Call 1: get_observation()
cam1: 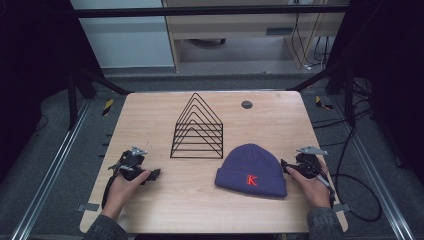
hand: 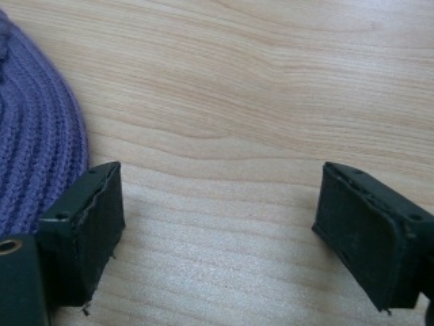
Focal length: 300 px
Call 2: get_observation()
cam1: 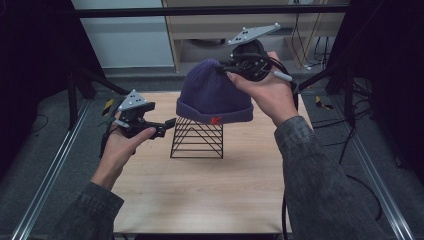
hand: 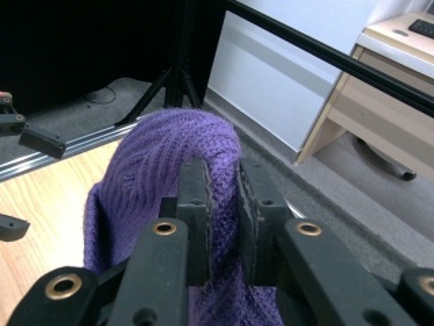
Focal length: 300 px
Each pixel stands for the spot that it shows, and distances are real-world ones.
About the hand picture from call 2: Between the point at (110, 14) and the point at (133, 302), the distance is 1689mm.
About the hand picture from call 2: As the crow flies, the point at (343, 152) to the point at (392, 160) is 250mm.
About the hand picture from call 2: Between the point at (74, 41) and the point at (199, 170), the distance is 1607mm.
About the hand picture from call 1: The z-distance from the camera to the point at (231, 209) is 107mm.
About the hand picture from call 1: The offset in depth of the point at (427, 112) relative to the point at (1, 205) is 50mm.
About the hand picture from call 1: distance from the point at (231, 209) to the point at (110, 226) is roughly 44mm
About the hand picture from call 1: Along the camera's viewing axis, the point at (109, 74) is 136mm out.
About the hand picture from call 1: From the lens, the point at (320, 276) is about 98mm away.
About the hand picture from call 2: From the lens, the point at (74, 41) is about 1406mm away.
